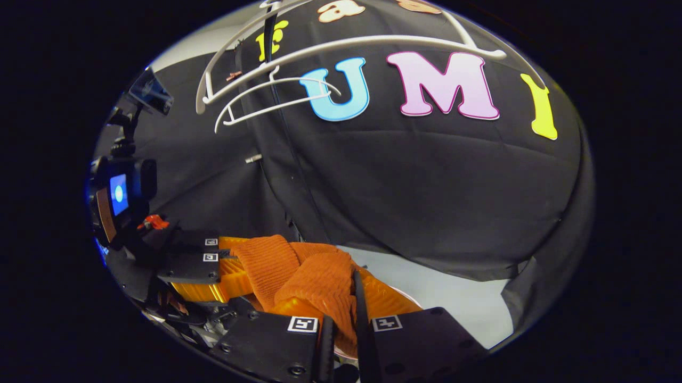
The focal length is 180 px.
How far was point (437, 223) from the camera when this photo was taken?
0.726 meters

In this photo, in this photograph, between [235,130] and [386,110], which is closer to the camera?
[386,110]

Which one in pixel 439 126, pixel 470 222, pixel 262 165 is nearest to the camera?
pixel 439 126

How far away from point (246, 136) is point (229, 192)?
16.18 inches

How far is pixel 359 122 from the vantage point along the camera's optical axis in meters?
0.599

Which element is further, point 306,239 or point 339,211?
point 306,239

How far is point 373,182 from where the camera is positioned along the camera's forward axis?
762 millimetres

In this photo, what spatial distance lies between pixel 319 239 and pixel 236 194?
785mm

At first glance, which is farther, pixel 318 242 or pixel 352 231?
pixel 318 242

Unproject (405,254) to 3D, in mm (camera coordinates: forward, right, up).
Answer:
(1028, 423, -447)

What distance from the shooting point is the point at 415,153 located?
1.863 feet

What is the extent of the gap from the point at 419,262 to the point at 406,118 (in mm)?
1017

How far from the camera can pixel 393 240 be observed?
976 millimetres

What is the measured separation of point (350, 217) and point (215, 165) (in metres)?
0.900

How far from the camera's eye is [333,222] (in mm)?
1164

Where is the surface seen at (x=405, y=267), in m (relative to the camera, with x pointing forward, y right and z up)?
(1.052, 0.451, -0.581)

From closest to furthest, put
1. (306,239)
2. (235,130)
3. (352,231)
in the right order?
(235,130)
(352,231)
(306,239)

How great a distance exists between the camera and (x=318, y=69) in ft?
1.658

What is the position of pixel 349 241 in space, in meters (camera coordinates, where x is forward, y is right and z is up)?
(1.283, 0.054, -0.400)

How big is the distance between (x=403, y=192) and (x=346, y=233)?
626 millimetres

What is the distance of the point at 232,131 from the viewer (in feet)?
2.616

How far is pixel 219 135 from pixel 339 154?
0.730m

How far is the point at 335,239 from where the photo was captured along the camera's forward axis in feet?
4.408
